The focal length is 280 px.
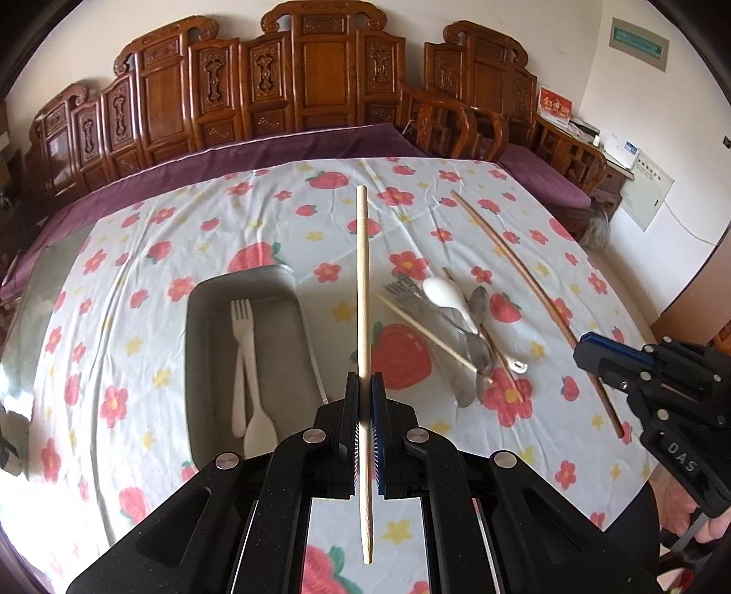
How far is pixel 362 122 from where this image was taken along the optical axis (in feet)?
3.394

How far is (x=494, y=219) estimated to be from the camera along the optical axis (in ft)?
1.567

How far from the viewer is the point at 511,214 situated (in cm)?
49.9

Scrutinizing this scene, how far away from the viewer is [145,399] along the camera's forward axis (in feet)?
0.775

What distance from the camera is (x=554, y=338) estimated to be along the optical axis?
0.325 meters

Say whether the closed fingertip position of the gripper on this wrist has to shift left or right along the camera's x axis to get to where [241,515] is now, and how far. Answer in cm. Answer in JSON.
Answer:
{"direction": "left", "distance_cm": 3.3}

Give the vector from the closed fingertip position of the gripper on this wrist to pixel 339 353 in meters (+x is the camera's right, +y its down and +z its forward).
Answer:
(-0.027, 0.010, 0.165)

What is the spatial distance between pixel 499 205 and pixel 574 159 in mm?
1009

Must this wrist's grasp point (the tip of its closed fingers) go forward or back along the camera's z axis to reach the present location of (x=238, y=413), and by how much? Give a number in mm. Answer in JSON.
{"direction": "forward", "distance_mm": 106}

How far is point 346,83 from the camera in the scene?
0.894 meters

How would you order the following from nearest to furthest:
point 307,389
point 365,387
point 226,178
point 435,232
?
point 365,387
point 307,389
point 435,232
point 226,178

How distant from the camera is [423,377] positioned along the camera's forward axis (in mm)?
285

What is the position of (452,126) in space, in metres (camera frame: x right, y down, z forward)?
(0.290, -0.616, 0.760)

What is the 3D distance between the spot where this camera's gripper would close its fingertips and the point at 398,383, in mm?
159

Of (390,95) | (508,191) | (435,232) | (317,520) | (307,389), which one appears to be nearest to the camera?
(317,520)

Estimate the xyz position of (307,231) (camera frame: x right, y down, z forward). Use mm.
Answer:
(-88, -121, 410)

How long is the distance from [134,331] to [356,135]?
3.348 ft

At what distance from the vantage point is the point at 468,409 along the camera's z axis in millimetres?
266

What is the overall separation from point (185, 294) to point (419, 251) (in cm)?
33.7

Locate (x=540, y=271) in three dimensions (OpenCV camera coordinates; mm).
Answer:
(293, -66, 402)

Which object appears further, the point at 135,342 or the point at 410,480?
the point at 135,342

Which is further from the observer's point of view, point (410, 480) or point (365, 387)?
point (365, 387)

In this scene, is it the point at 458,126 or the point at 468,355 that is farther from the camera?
the point at 458,126

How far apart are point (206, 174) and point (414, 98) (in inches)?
32.30

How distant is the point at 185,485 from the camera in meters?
0.053

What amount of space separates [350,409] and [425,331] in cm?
23.2

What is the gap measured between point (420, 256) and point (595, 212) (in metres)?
1.655
